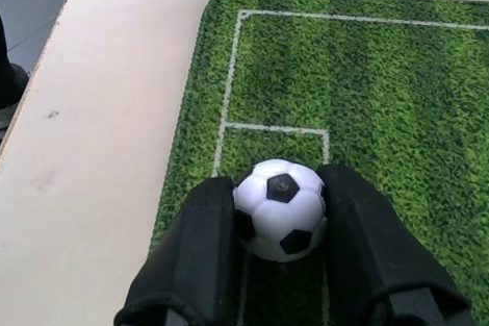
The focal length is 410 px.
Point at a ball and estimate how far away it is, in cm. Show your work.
Location: (282, 209)
Edge pixels: (276, 159), (283, 262)
Apparent size = sqrt((283 - 276)^2 + (262 - 159)^2) = 103 px
Real size ≈ 2.1 cm
Depth = focal length * real size / apparent size = 410 * 2.1 / 103 = 8.4 cm
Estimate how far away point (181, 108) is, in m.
0.118
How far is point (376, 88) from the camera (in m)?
0.122
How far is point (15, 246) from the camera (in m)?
0.098
